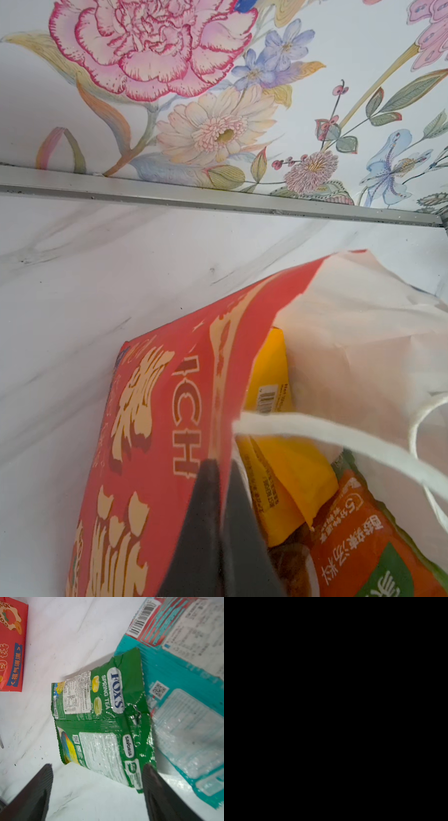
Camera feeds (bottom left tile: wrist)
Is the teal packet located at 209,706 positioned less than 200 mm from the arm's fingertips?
Yes.
